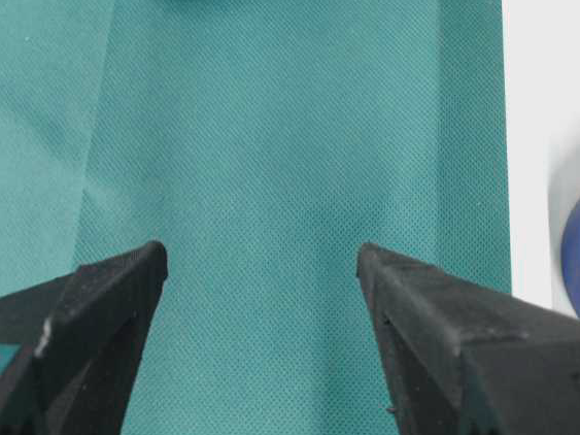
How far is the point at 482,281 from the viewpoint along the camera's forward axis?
227mm

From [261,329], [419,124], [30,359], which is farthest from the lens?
[419,124]

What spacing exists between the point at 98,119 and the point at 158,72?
28 mm

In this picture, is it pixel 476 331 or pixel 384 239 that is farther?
pixel 384 239

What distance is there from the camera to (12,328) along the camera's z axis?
9.3 cm

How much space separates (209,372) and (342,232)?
0.215ft

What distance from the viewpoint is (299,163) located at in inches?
9.42

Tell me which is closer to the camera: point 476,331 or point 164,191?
point 476,331

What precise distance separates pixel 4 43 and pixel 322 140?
126mm

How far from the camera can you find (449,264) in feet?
0.751

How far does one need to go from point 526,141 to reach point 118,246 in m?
0.136

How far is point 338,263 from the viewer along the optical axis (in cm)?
22.9

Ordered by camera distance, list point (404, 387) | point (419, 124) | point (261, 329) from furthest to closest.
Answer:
point (419, 124)
point (261, 329)
point (404, 387)

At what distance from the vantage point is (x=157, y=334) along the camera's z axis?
0.729 feet

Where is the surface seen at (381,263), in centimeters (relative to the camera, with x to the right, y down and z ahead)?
(1.8, 0.9, 13.4)

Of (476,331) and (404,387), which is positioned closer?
(476,331)

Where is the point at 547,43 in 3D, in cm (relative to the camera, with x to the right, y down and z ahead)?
(9.5, -6.4, 24.9)

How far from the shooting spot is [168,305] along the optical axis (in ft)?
0.738

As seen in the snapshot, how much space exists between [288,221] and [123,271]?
0.373 ft

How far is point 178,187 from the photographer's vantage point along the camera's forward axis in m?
0.237

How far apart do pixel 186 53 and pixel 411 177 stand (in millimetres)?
95

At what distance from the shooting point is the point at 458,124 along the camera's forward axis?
0.243 m

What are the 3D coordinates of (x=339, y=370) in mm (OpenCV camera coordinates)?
(16, 50, 219)
